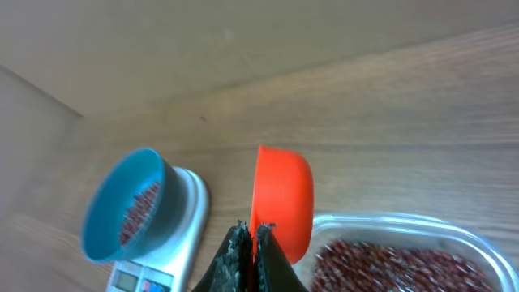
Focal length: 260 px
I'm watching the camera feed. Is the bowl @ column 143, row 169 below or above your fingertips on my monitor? Above.
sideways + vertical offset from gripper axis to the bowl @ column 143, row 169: 7.7 in left and 5.9 in down.
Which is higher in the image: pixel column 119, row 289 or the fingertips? The fingertips.
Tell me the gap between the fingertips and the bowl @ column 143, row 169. 15.7 in.
